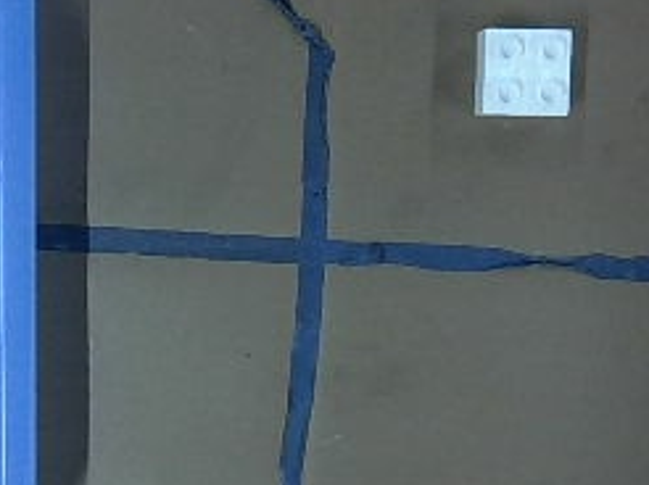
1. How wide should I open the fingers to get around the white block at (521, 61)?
3.4cm
